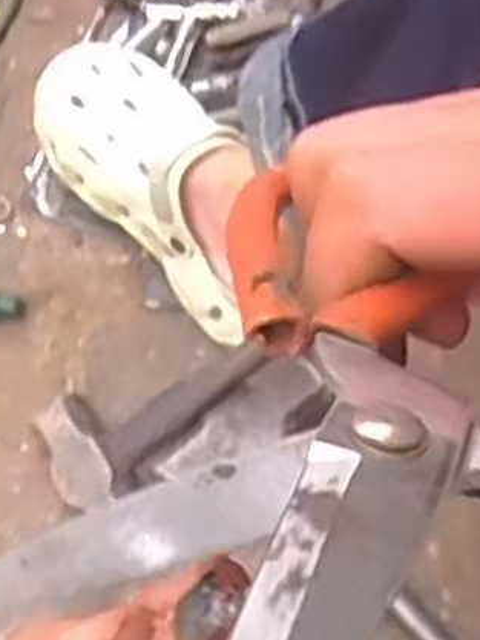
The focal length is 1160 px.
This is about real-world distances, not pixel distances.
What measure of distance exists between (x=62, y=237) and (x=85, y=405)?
13.7cm

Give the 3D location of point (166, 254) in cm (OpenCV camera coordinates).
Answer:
(-5.1, -4.5, 79.6)

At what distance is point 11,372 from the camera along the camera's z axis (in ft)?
2.621

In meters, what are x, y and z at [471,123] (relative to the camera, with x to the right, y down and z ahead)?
(0.043, -0.037, 0.219)

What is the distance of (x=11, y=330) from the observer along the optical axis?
80.8cm

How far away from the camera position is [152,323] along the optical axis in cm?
81.6

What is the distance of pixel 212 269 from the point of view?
0.784m

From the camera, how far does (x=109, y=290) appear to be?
82.5cm

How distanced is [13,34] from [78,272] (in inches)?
8.10

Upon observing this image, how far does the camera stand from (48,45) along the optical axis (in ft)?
2.909

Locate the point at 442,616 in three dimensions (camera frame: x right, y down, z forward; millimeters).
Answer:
(129, 190, 763)

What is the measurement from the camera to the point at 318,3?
901 mm

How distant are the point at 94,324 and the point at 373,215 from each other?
0.626 metres

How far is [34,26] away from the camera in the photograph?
889 mm

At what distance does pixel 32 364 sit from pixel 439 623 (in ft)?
1.047

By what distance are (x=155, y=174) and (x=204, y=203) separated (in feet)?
0.123

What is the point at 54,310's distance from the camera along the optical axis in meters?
0.818
